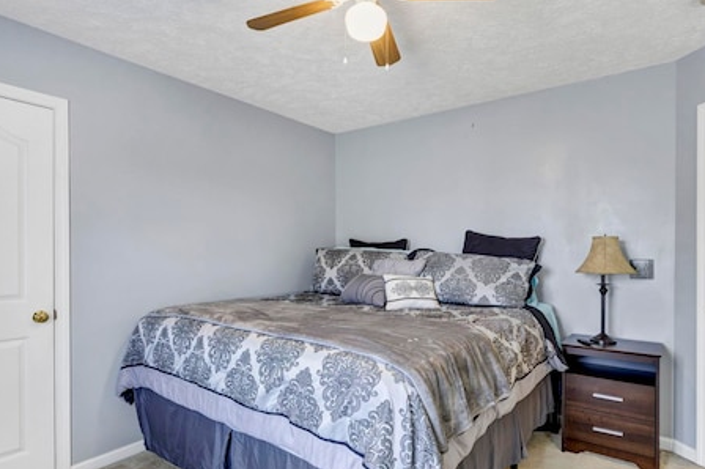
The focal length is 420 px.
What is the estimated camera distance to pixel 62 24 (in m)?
2.31

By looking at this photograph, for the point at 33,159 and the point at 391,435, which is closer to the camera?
the point at 391,435

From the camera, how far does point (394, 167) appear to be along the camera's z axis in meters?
3.84

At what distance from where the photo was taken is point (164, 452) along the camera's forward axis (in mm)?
2358

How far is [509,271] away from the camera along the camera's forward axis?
273 centimetres

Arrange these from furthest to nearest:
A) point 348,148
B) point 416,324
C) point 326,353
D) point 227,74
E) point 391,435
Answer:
point 348,148, point 227,74, point 416,324, point 326,353, point 391,435

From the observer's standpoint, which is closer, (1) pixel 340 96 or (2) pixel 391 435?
(2) pixel 391 435

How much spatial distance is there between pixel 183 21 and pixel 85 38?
0.64 metres

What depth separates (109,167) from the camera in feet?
8.50

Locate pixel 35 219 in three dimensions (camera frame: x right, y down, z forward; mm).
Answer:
(-1677, -71, 2293)

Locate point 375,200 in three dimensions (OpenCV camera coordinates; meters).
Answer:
(0.23, -0.31, 3.97)

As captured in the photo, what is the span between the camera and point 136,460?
8.26 ft

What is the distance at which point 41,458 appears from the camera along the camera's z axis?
2238 millimetres

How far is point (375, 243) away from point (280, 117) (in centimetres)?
139

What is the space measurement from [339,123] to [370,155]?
411mm

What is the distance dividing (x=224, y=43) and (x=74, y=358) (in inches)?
78.0

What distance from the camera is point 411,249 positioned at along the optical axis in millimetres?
3672

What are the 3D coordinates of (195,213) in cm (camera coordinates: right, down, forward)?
(-111, -14, 302)

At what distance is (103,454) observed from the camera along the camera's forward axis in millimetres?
2453

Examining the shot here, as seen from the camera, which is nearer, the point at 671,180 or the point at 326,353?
the point at 326,353

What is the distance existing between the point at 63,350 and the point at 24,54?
1585 mm

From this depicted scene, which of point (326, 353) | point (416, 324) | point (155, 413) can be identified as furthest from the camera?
point (155, 413)

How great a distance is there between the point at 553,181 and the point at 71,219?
10.2 ft
